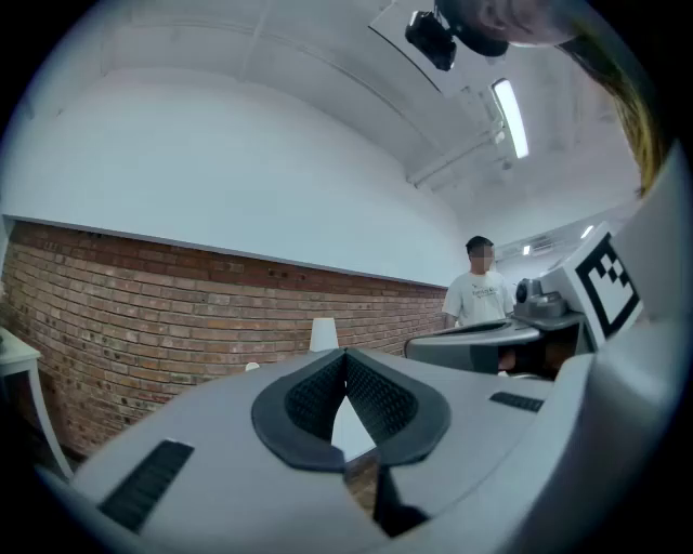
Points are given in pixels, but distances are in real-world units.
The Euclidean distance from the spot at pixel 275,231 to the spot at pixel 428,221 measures 1.93 m.
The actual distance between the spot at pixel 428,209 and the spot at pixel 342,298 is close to 1.86 m.
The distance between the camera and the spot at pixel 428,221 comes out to 1.97 m.
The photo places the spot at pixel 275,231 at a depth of 0.79 m.
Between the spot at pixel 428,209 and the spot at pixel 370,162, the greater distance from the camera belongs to the spot at pixel 428,209.
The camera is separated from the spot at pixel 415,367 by 0.08 m.
